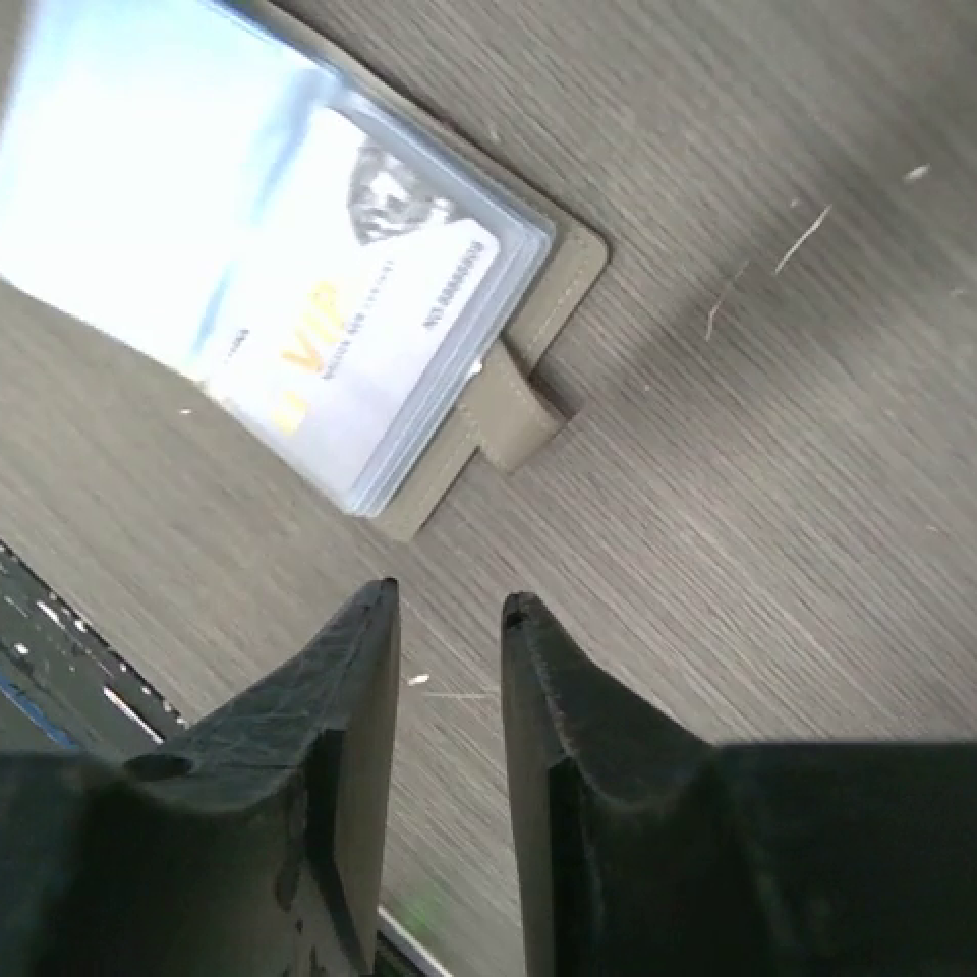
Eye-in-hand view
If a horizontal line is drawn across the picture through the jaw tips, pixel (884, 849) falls below it.
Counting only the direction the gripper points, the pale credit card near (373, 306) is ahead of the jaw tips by 10 cm.
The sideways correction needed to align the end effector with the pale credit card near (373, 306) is 2 cm to the left.
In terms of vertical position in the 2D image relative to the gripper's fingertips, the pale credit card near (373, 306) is further up.
